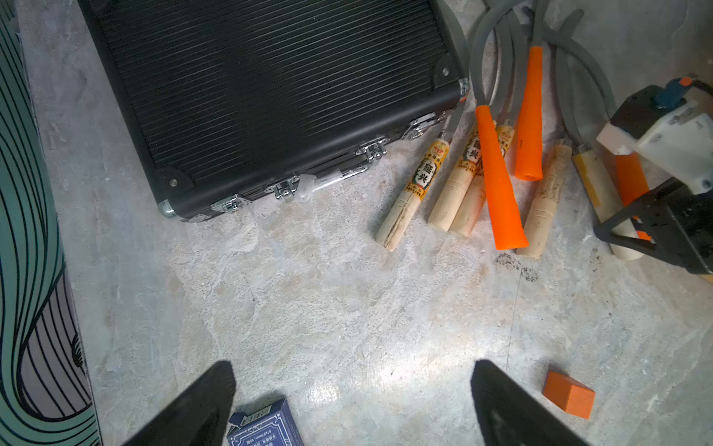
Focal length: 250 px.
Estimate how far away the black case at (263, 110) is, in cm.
22.0
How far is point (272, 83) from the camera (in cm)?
21.8
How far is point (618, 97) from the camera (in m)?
0.307
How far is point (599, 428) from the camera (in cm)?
29.9
